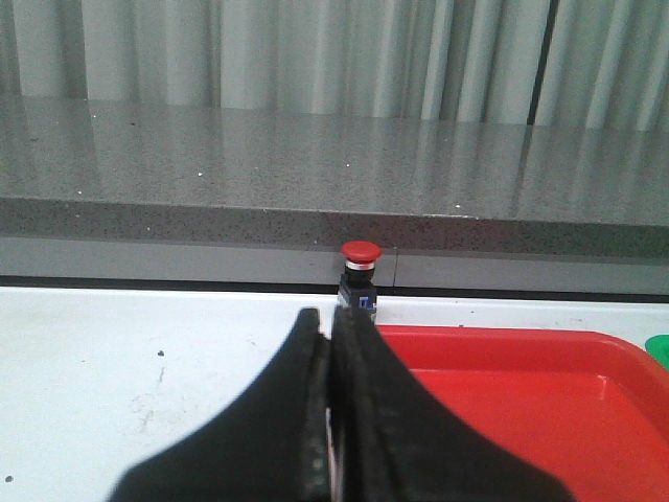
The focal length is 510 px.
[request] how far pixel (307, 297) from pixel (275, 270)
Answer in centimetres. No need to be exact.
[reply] I'd say 5 cm.
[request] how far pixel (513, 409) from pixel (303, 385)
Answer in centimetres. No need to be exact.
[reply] I'd say 36 cm.
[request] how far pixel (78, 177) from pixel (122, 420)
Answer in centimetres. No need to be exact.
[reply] I'd say 31 cm.
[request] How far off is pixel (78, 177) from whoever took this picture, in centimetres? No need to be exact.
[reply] The camera is 57 cm from pixel (78, 177).
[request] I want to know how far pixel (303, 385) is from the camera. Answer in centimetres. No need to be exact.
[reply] The depth is 8 cm.
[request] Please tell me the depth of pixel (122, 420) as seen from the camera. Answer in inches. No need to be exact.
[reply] 14 in or so.
